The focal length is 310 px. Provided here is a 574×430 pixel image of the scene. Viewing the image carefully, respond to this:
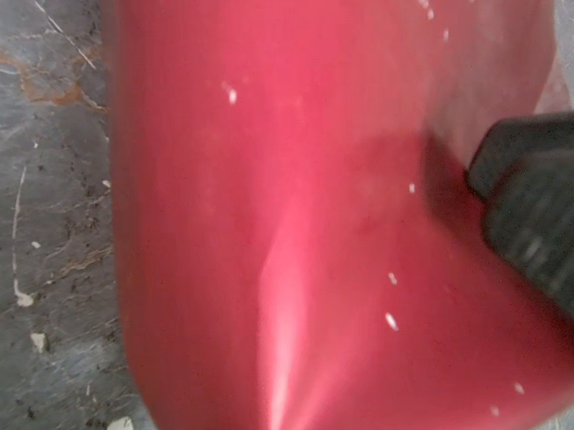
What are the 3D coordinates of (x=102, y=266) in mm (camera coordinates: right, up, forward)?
(-61, -16, 94)

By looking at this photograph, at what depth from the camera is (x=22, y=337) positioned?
0.260 ft

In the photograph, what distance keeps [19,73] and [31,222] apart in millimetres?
43

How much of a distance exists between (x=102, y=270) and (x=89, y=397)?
37mm

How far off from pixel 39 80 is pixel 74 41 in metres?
0.018

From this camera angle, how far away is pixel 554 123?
7.2cm

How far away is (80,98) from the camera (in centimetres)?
9.3

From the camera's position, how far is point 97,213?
0.309 feet

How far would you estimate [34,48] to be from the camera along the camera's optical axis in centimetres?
8.6

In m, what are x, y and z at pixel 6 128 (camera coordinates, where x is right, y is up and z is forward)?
(-0.084, 0.024, 0.080)

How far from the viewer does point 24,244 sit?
8.1cm

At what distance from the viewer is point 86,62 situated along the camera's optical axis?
95 millimetres

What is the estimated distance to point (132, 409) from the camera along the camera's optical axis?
0.317 feet

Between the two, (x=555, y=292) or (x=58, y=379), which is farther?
(x=58, y=379)

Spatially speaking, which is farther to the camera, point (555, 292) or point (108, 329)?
point (108, 329)

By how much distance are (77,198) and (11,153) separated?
0.022 meters

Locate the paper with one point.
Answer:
(270,142)
